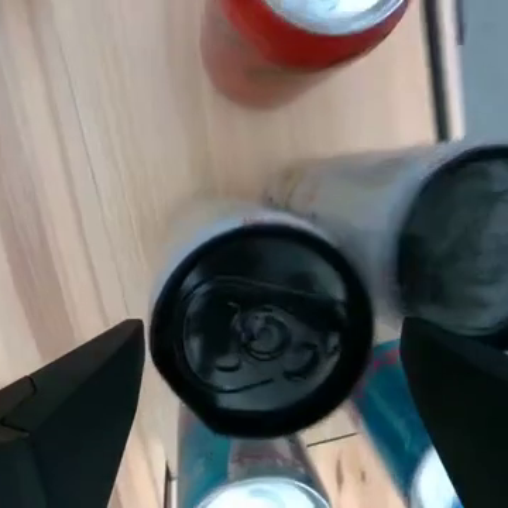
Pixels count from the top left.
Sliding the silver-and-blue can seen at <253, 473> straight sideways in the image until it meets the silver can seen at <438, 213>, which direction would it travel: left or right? Right
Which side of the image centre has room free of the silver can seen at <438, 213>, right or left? Left
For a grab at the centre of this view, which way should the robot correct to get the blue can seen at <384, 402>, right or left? Right
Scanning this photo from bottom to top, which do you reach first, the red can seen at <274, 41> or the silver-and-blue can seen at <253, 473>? The silver-and-blue can
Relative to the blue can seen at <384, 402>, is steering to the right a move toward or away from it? Toward
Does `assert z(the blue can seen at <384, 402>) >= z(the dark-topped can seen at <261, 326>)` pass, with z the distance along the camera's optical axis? Yes
